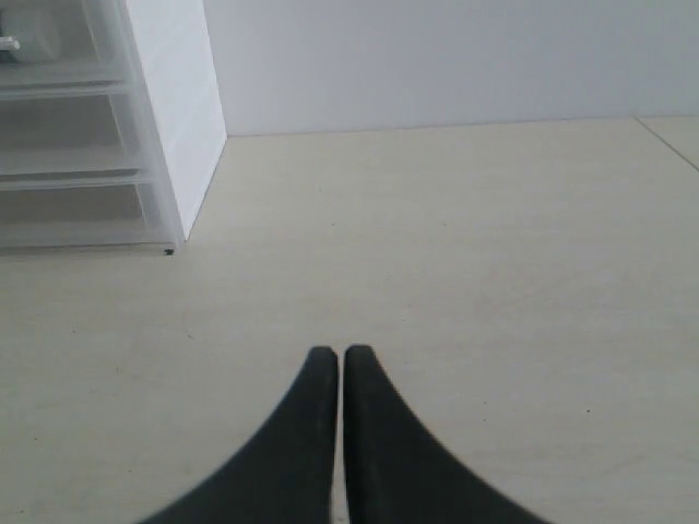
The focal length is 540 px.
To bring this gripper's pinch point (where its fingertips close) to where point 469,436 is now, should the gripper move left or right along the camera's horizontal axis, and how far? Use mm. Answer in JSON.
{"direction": "right", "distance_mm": 68}

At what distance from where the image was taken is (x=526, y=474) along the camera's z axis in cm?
28.3

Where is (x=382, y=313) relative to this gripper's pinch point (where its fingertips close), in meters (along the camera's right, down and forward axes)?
(0.026, 0.023, 0.270)

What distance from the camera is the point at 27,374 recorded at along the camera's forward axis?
1.177 ft

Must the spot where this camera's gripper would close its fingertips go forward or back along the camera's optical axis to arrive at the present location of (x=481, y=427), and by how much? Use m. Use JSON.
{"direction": "forward", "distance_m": 0.187}

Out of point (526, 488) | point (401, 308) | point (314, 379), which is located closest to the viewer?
point (314, 379)

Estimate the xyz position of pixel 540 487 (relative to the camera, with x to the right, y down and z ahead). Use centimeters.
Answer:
(9.8, 12.7, 27.7)

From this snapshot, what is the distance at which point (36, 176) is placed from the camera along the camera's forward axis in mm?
432

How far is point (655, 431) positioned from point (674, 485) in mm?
32

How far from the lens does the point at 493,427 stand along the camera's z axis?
30.7 centimetres

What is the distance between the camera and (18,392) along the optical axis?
0.347 metres

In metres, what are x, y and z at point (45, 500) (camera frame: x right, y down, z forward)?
(-0.159, 0.138, 0.285)

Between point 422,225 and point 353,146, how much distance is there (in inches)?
7.34

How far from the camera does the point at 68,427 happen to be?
32.3 centimetres

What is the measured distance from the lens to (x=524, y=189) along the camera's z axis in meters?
0.528

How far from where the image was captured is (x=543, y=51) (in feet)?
2.015

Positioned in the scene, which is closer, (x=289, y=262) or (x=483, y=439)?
(x=483, y=439)

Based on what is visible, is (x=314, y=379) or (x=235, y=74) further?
(x=235, y=74)

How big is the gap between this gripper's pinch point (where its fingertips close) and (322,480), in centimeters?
5.2

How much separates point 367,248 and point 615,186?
25.8 centimetres

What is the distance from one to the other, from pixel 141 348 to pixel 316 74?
38.0cm

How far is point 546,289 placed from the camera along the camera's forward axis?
40.3 centimetres

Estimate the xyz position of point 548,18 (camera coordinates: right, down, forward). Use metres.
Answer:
(0.219, -0.241, 0.593)

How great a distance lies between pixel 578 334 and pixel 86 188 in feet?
1.278

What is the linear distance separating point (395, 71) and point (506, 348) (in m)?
0.380

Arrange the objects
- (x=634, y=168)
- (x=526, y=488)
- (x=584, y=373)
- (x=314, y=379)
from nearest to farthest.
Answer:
(x=314, y=379) → (x=526, y=488) → (x=584, y=373) → (x=634, y=168)

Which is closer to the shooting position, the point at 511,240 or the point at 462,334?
the point at 462,334
